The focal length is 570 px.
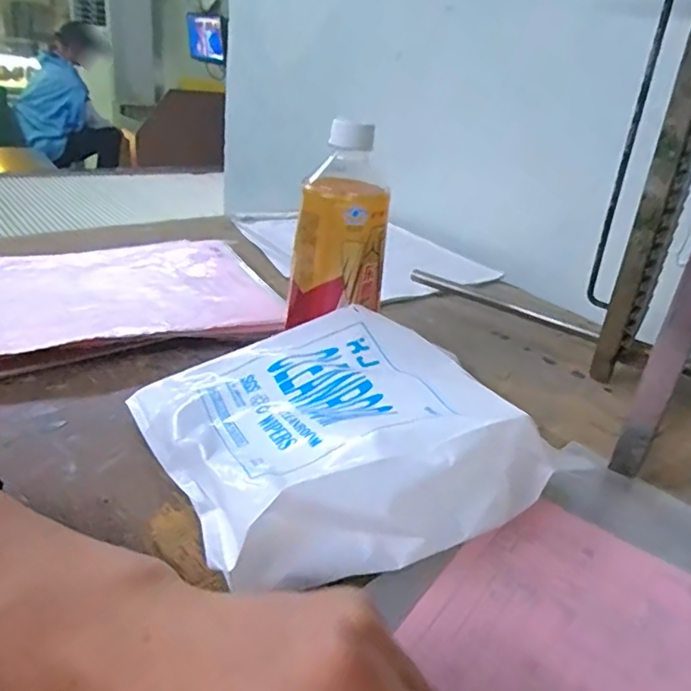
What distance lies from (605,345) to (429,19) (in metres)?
0.543

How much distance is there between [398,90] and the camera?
2.803 ft

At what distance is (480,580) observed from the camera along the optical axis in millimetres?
289

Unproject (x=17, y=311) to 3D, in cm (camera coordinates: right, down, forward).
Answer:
(-26.5, -2.7, 46.4)

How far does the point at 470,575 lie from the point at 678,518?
15.1 cm

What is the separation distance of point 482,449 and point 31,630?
0.644ft

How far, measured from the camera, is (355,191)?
0.404 meters

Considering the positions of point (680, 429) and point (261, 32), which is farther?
point (261, 32)

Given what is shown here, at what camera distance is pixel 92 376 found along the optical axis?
42.1 centimetres

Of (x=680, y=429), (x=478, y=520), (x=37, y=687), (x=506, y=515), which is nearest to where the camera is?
(x=37, y=687)

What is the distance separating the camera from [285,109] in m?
1.056

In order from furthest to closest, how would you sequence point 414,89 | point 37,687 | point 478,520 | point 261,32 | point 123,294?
point 261,32, point 414,89, point 123,294, point 478,520, point 37,687

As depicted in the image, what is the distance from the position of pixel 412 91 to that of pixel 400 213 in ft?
0.567

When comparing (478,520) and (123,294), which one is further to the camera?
(123,294)

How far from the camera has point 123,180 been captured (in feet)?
7.219

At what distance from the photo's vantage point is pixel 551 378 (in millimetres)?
492

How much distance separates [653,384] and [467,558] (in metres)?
0.140

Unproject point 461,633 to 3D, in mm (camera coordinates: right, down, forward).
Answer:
(53, 131, 261)

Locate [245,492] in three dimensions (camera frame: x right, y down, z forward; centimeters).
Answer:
(-4.5, 6.6, 25.8)

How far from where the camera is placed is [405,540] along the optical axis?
262 millimetres

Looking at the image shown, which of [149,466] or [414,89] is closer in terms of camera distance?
[149,466]

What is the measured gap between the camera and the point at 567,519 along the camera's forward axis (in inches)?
13.26

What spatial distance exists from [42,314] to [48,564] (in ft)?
1.021
